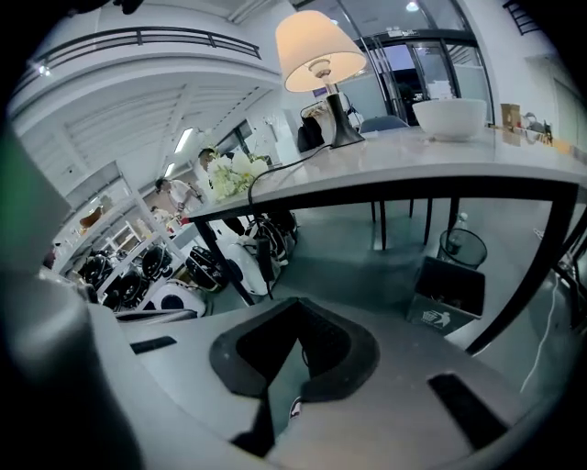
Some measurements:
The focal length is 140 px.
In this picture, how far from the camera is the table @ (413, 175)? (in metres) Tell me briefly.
The estimated depth of the table @ (413, 175) from the camera is 0.077 m.
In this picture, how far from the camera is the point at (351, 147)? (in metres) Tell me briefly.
The estimated depth of the point at (351, 147) from the camera is 0.243 m.
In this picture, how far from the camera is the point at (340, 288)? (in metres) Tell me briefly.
The estimated depth of the point at (340, 288) from the camera is 0.788 m.
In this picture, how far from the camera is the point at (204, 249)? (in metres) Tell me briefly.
The estimated depth of the point at (204, 249) from the camera is 1.111 m.
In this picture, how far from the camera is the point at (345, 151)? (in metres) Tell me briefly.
The estimated depth of the point at (345, 151) from the camera is 0.221 m.
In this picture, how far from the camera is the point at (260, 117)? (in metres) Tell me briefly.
The estimated depth of the point at (260, 117) from the camera is 2.997 m.
